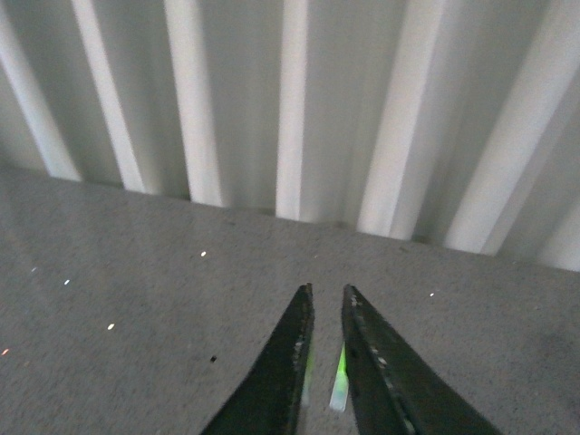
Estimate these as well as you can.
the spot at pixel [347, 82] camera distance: 487 mm
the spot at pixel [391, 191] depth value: 534 mm
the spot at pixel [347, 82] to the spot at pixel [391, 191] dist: 167 mm
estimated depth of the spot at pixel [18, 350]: 393 mm
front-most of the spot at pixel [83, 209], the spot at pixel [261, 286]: The spot at pixel [261, 286]
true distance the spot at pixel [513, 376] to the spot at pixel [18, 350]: 545 mm
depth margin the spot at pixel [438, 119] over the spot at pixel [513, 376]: 73 mm
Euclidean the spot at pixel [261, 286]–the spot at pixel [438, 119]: 321 mm
